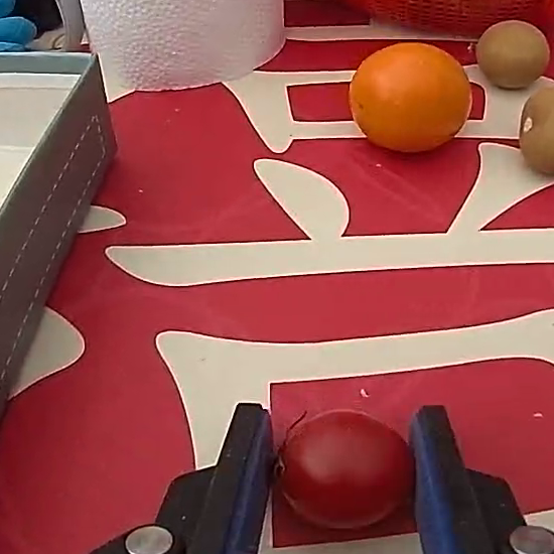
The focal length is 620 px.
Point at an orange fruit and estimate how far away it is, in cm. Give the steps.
Pixel: (411, 90)
Endpoints: (350, 97), (470, 97)
Size in pixels = 470 − 350 = 120 px
True size ≈ 3.5 cm
Distance = focal length × true size / size in pixels = 620 × 3.5 / 120 = 18.1 cm
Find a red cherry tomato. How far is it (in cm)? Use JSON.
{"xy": [343, 466], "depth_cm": 10.6}
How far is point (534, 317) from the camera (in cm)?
15.1
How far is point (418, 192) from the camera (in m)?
0.178
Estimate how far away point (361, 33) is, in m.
0.235
